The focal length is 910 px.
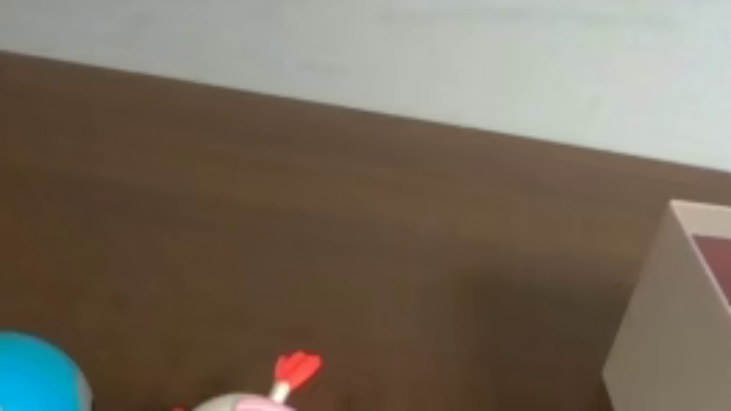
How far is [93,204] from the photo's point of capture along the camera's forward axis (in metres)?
0.471

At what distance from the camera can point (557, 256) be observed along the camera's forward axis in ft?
1.629

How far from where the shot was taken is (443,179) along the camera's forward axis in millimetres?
556

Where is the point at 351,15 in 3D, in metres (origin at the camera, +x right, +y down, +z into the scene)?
(-0.009, -0.124, 0.606)

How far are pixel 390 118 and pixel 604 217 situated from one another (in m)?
0.164

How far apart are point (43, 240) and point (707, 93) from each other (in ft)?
1.434

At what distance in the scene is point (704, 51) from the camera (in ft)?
1.980

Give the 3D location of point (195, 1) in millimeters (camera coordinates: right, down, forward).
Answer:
(-111, -133, 606)

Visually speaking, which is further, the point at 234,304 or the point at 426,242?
the point at 426,242

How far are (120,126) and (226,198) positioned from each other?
102 millimetres

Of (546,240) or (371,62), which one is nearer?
(546,240)

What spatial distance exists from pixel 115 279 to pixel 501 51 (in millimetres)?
314

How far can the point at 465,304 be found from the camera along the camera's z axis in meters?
0.442

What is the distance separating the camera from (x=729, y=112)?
622 millimetres

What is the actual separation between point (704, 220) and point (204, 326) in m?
0.216

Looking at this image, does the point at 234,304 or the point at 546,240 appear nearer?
the point at 234,304

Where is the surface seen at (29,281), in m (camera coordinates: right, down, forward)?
(-0.152, 0.035, 0.407)

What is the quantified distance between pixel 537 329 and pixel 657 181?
0.213 m

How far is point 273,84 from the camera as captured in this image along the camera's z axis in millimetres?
630

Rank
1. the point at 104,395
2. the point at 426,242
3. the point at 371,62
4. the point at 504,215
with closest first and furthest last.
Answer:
the point at 104,395 → the point at 426,242 → the point at 504,215 → the point at 371,62

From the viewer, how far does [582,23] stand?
599 millimetres

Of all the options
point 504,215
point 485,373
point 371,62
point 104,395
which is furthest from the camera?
point 371,62

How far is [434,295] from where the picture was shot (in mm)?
446
